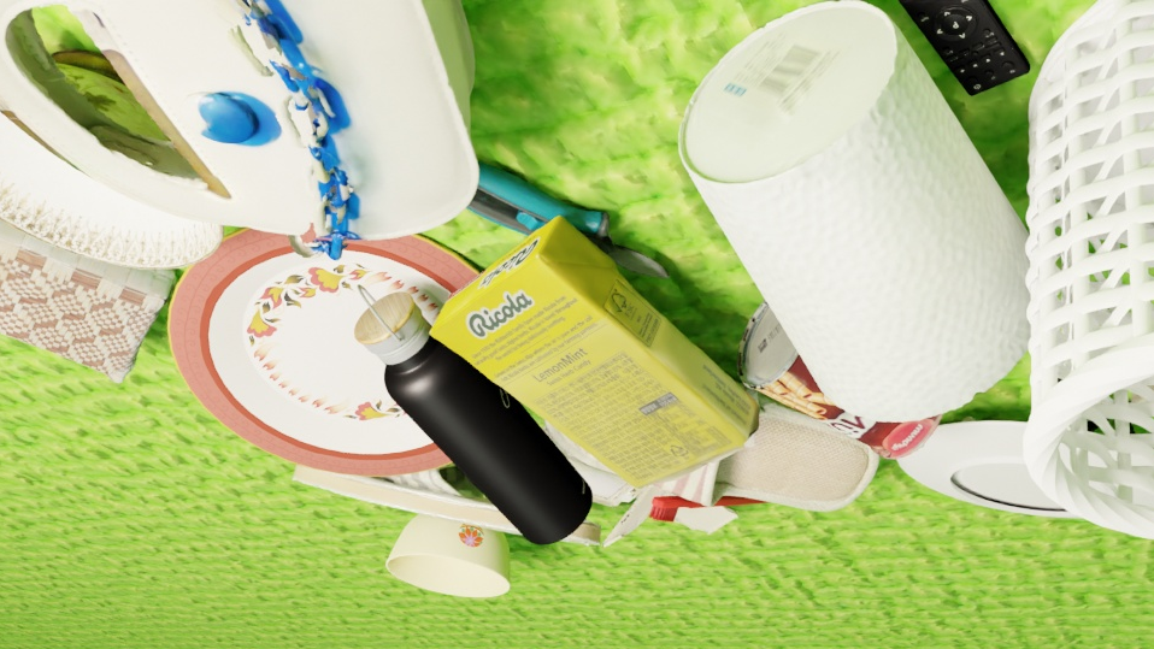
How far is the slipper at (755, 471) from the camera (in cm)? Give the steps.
Edge pixels: (562, 450), (878, 456)
Real span parallel to the image plane ≈ 22.7 cm
Span in pixels = √((878 − 562)² + (456 − 450)²) = 316 px
Focal length ≈ 1110 px
Distance = focal length × real span / span in pixels = 1110 × 22.7 / 316 = 79.7 cm
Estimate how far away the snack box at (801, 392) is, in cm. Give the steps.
Edge pixels: (744, 331), (919, 446)
Real span parallel to the image plane ≈ 13.4 cm
Span in pixels = √((919 − 744)² + (446 − 331)²) = 209 px
Distance = focal length × real span / span in pixels = 1110 × 13.4 / 209 = 71.2 cm
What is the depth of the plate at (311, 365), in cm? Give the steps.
Edge pixels: (180, 279), (472, 279)
Real span parallel to the image plane ≈ 19.8 cm
Span in pixels = 472 − 180 = 292 px
Distance = focal length × real span / span in pixels = 1110 × 19.8 / 292 = 75.3 cm
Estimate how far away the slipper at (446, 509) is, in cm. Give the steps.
Edge pixels: (293, 474), (600, 538)
Real span parallel to the image plane ≈ 27.0 cm
Span in pixels = √((600 − 293)² + (538 − 474)²) = 314 px
Distance = focal length × real span / span in pixels = 1110 × 27.0 / 314 = 95.4 cm
